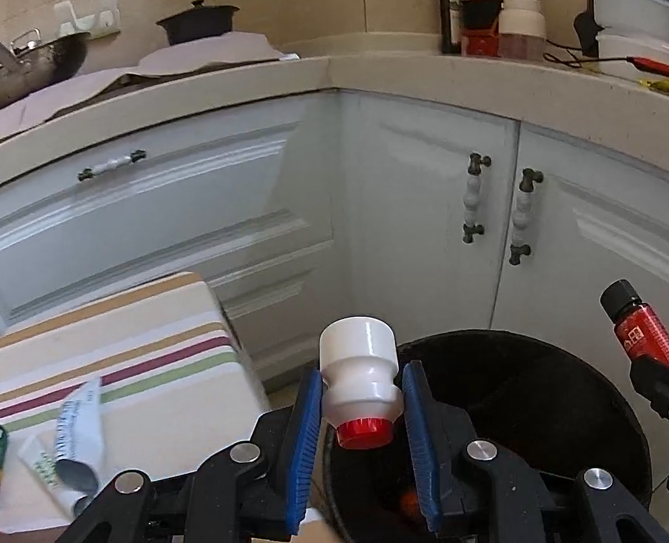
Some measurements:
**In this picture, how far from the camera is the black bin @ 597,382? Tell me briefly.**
It's roughly 29.0 cm from the lens.

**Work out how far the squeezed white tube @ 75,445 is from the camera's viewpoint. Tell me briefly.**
Looks like 17.1 cm.

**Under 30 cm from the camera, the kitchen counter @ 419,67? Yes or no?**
no

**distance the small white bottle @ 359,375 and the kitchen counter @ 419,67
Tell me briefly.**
Close to 45.2 cm.

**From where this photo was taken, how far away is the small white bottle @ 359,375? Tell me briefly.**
About 11.3 cm.

